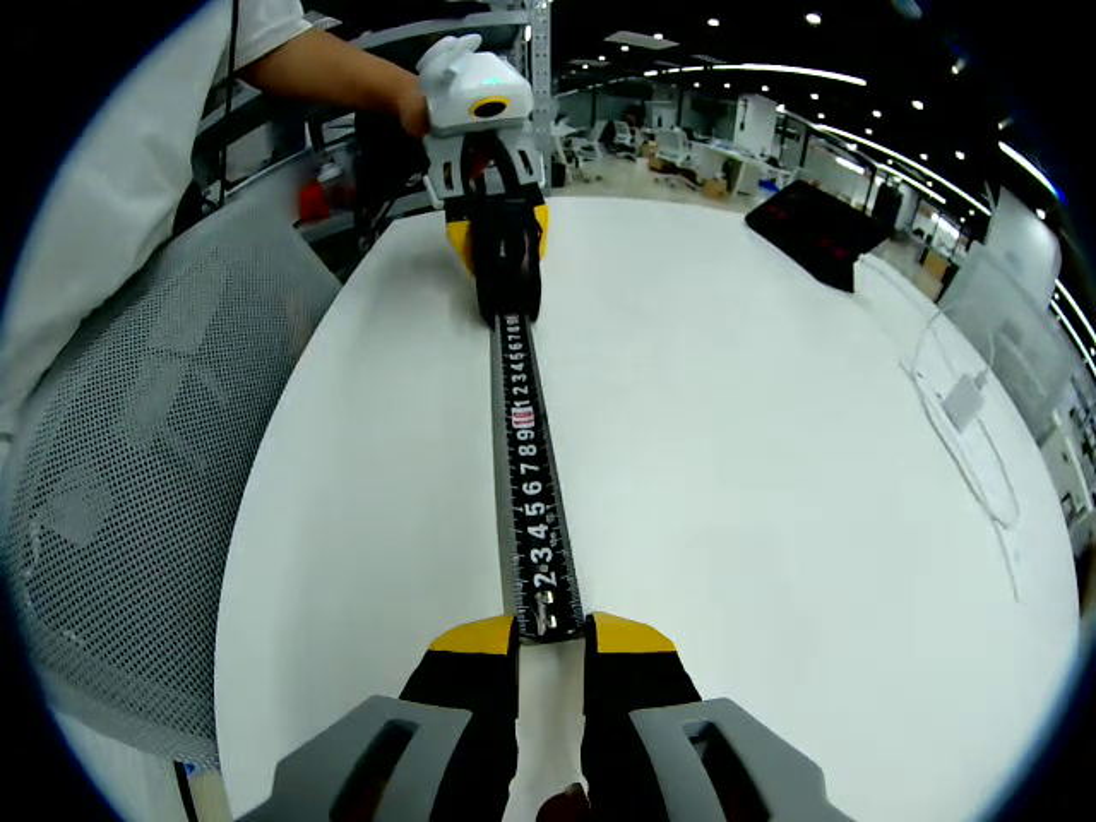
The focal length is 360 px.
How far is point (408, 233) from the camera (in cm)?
40.1
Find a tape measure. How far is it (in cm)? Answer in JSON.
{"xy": [545, 603], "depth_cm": 11.8}
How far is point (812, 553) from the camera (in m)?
0.140
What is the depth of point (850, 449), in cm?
18.0
